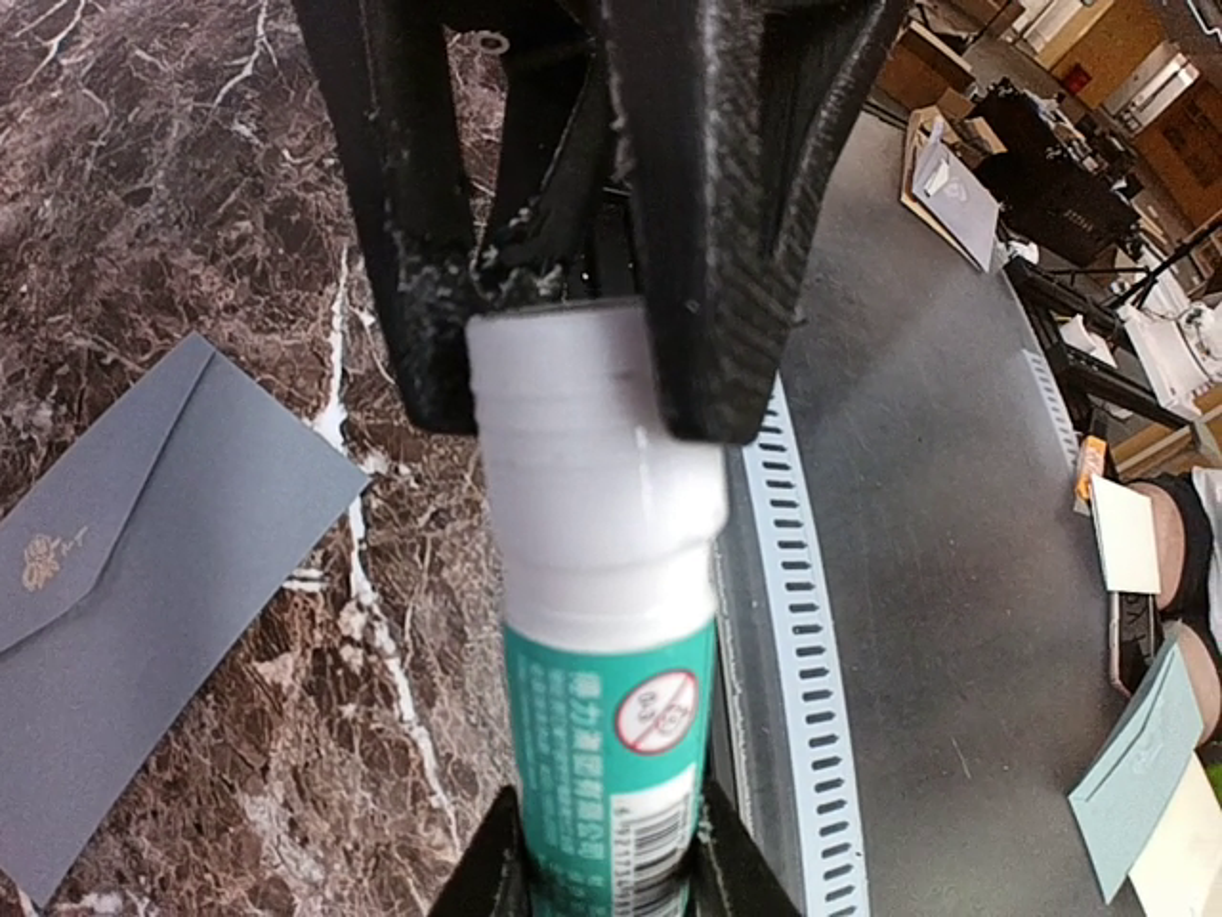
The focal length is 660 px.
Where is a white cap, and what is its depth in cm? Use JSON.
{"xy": [590, 447], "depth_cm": 5.4}
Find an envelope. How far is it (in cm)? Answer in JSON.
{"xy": [163, 574], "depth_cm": 20.5}
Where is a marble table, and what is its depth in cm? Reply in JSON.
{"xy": [174, 211], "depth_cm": 27.2}
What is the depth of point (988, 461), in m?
0.42
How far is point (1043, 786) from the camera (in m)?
0.31
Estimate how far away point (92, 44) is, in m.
0.30
